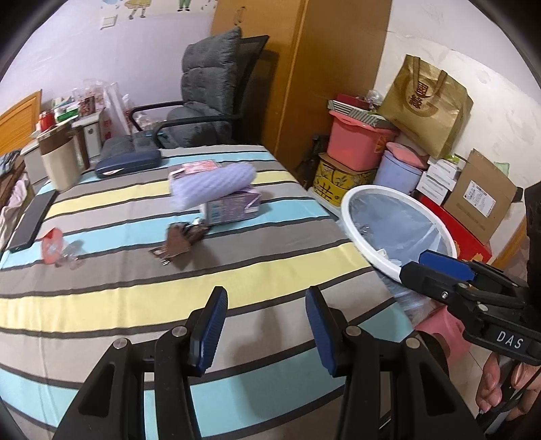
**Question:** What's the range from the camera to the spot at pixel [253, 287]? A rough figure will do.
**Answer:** 8 inches

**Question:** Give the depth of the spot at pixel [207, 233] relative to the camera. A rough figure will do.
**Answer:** 10 inches

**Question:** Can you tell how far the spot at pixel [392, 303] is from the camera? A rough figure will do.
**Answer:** 8 inches

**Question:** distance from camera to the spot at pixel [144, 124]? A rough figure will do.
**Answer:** 34 inches

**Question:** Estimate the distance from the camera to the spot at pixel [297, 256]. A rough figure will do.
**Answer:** 9 inches

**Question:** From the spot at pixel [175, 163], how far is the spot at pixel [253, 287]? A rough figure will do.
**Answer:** 12 inches

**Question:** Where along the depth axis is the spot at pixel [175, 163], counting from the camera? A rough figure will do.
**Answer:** 15 inches

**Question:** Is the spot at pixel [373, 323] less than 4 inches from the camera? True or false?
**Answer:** False

